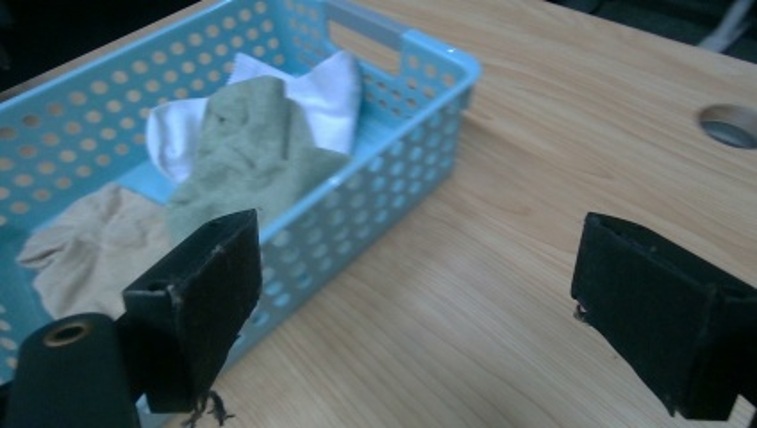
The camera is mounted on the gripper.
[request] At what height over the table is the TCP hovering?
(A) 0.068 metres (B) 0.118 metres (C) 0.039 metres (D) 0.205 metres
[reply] B
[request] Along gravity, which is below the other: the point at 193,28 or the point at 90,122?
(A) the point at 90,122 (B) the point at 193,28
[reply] A
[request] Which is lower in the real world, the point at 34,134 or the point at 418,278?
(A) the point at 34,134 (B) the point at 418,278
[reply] B
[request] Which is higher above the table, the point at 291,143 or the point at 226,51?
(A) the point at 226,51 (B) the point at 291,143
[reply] A
